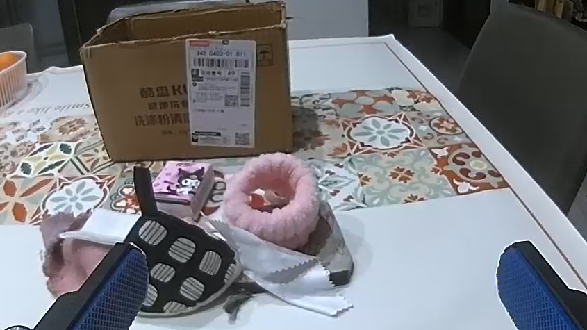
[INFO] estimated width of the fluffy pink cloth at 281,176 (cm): 7.1
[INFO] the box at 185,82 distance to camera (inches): 17.1
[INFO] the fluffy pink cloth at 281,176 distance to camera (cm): 32.5
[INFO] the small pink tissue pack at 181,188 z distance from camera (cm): 38.2
